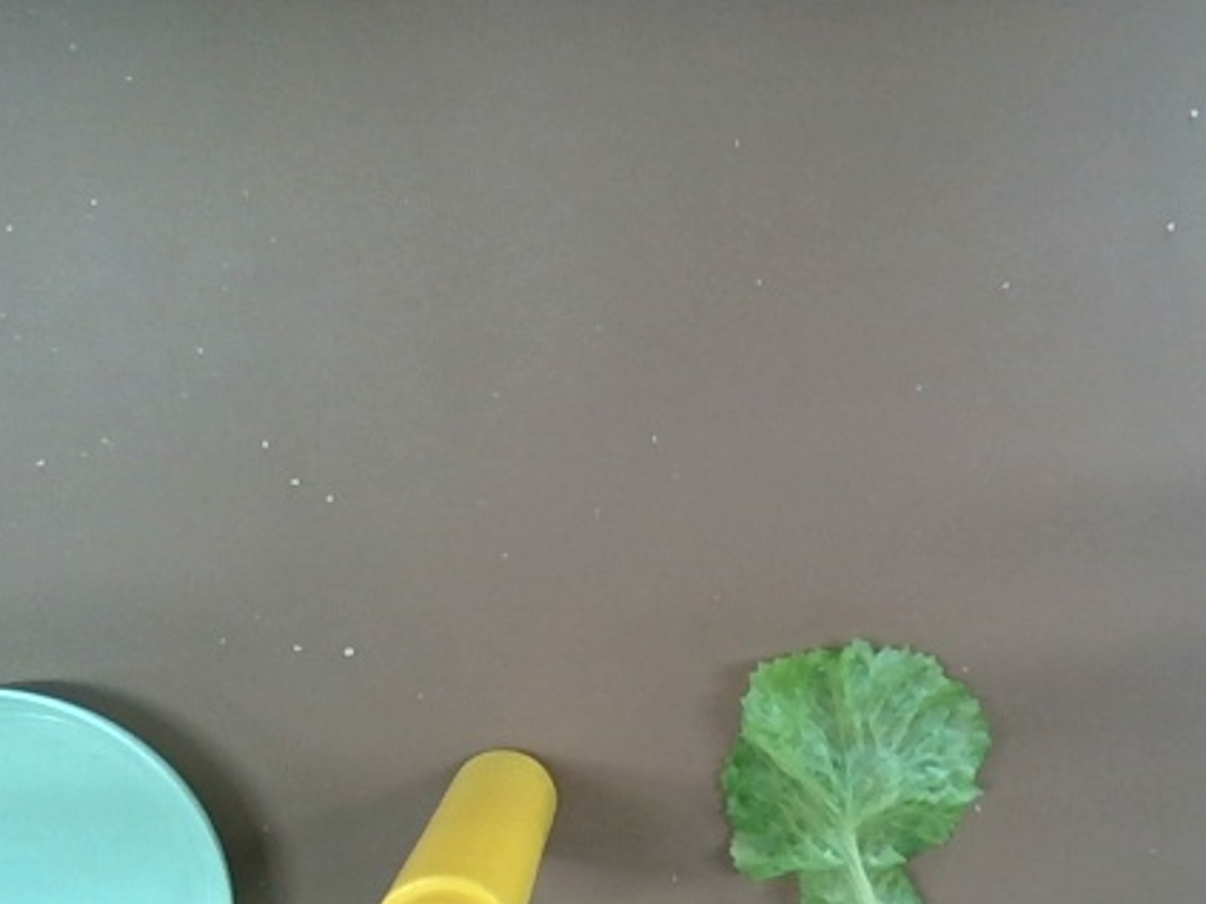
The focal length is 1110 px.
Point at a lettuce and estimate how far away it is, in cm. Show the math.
Position in the image: (859, 751)
Edges: (729, 804), (933, 843)
Size in pixels = √((933 - 729)² + (843 - 804)²) = 208 px
Actual size ≈ 9.4 cm
Distance from the camera = focal length × actual size / size in pixels = 1110 × 9.4 / 208 = 50.2 cm
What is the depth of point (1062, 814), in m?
0.501
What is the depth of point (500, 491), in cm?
47.2
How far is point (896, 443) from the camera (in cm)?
47.1
